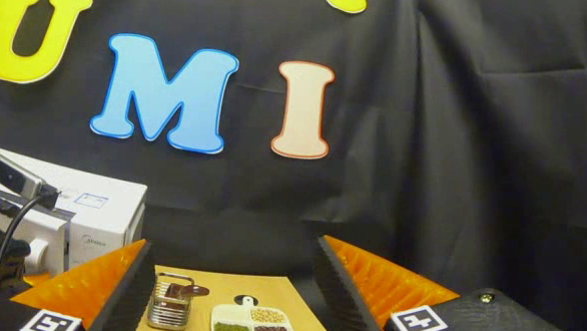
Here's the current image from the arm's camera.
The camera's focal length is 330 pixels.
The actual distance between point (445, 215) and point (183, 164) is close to 676 millimetres.
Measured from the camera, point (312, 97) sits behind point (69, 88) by 243 millimetres.
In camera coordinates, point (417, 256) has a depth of 801 millimetres.
